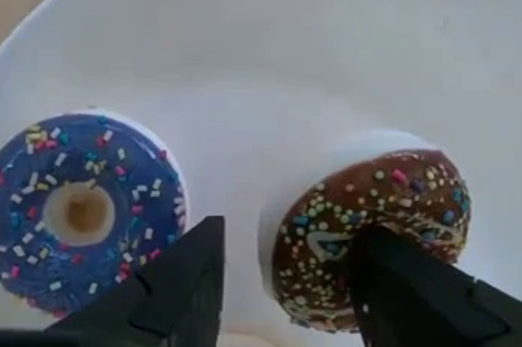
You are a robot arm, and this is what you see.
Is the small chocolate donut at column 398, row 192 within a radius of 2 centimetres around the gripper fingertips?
No
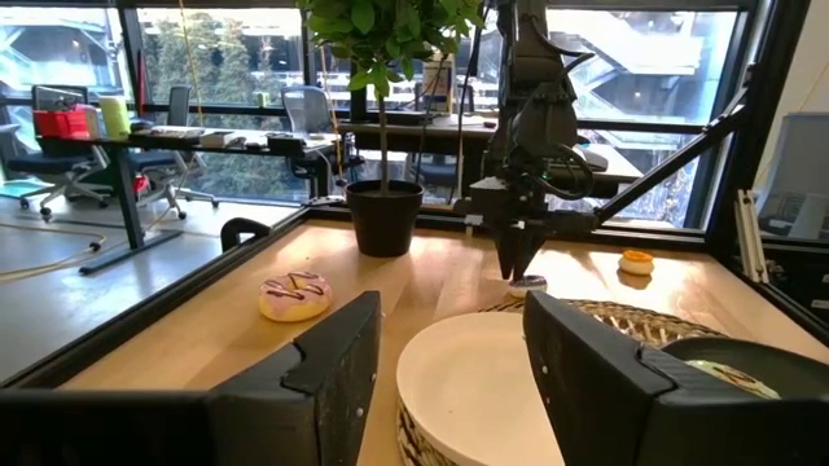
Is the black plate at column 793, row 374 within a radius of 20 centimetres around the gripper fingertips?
No
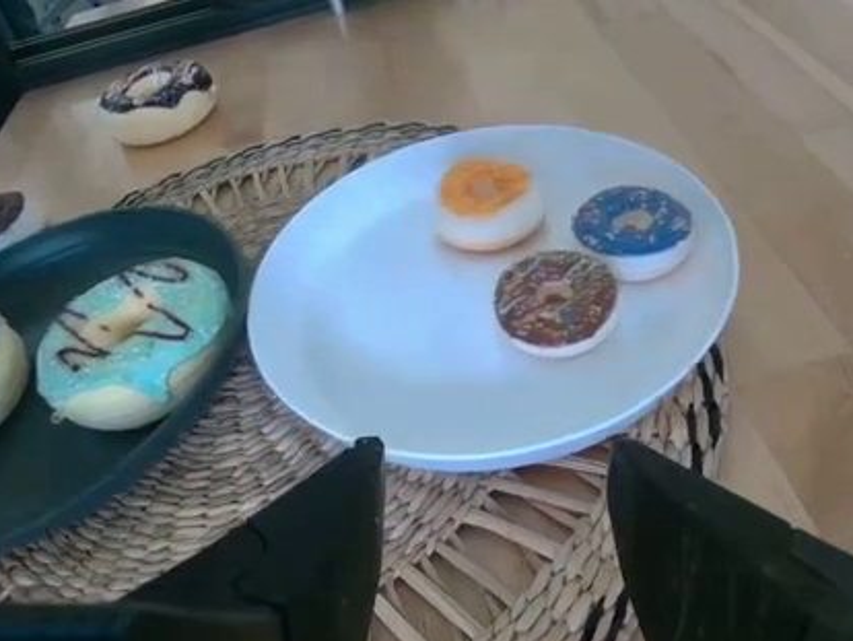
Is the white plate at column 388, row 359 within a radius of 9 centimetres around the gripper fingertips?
No
